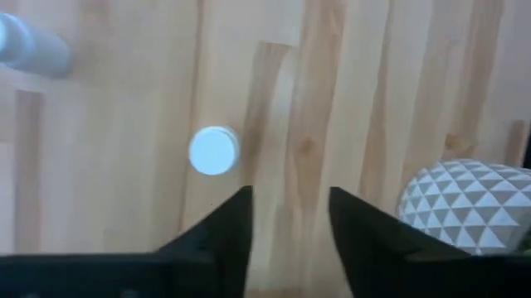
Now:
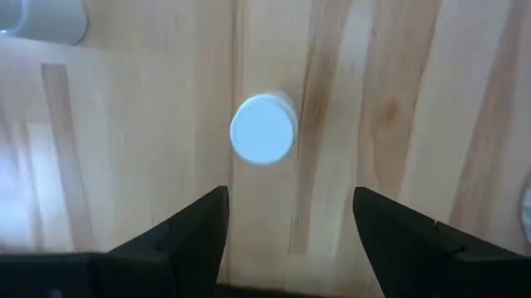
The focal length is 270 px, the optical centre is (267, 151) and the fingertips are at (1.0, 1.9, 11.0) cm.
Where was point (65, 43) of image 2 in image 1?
[50, 76]
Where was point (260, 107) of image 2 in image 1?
[214, 135]
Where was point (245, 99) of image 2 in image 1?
[201, 128]
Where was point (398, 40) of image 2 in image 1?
[311, 98]
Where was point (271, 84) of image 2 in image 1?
[221, 120]
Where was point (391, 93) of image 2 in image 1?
[307, 133]
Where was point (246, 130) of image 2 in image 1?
[202, 150]
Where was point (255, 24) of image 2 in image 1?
[212, 75]
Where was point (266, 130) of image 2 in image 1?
[216, 150]
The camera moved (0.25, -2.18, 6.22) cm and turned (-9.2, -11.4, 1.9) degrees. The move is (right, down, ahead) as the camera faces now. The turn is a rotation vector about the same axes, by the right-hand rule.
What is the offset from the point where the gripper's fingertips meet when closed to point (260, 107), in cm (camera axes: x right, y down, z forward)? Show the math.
Match in image 1: (214, 135)
Lens distortion: small
With the camera's turn undone = (214, 135) rotated by (9.2, 11.4, -1.9) degrees = (267, 92)
Disparity in y = 92 − 107 = -15 px
Pixels from centre = 92 − 151 = -59 px
Depth = (focal length × move down − pixels from centre × move ahead) / disparity = (270 × (-2.18) − (-59) × 6.22) / (-15) = (-588.6 − (-366.98)) / (-15) = -221.62 / (-15) = 14.8 cm
Right of the camera = (x − centre x) × depth / focal length = (260 − 267) × 14.8 / 270 = -0.4 cm
Down from the camera = (y − centre y) × depth / focal length = (107 − 151) × 14.8 / 270 = -2.4 cm
From the fingertips = (right, down, depth) − fingertips = (-0.4, -2.4, 14.8) − (1.0, 1.9, 11.0) = (-1.4, -4.3, 3.8) cm
Between the fingers? no
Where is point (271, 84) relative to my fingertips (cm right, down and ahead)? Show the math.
Match in image 1: (221, 120)
Lens distortion: small
With the camera's turn undone = (221, 120) rotated by (9.2, 11.4, -1.9) degrees = (273, 76)
Disparity in y = 76 − 84 = -8 px, too small to triangulate
Depth by eye ≈ 21.0 cm
Right of the camera = (x − centre x) × depth / focal length = (271 − 267) × 21.0 / 270 = 0.3 cm
Down from the camera = (y − centre y) × depth / focal length = (84 − 151) × 21.0 / 270 = -5.2 cm
From the fingertips = (right, down, depth) − fingertips = (0.3, -5.2, 21.0) − (1.0, 1.9, 11.0) = (-0.7, -7.1, 10.0) cm
Between the fingers? no
